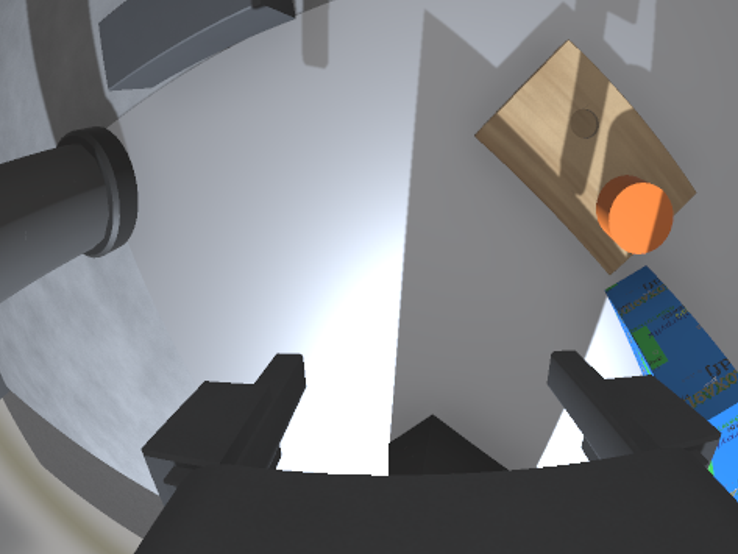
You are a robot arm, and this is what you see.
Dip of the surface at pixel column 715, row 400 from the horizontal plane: 90°
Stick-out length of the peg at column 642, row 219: 18 mm
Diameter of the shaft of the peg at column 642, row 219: 29 mm
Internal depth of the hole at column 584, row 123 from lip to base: 4 mm
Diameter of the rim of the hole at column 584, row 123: 13 mm
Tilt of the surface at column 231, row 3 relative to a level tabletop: 1°
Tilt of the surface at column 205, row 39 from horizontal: 89°
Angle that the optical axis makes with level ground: 62°
